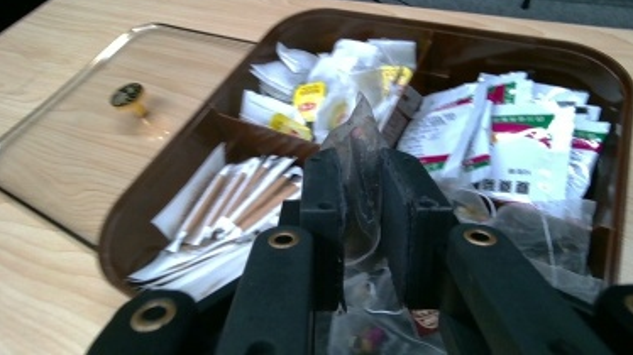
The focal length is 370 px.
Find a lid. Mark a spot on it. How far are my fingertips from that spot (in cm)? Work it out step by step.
Where the fingertips would meet: at (356, 173), depth ~ 11.2 cm
Lid: at (65, 163), depth ~ 34.6 cm
Forward = object depth - fingertip depth = 34.6 - 11.2 = 23.4 cm
Right of the fingertips ~ -25.7 cm
Down from the fingertips ~ 0.4 cm
Distance = sqrt(forward**2 + right**2 + down**2) = sqrt(23.4**2 + (-25.7)**2 + 0.4**2) = 34.8 cm
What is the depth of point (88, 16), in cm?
51.8
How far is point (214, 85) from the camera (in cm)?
37.5
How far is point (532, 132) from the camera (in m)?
0.219
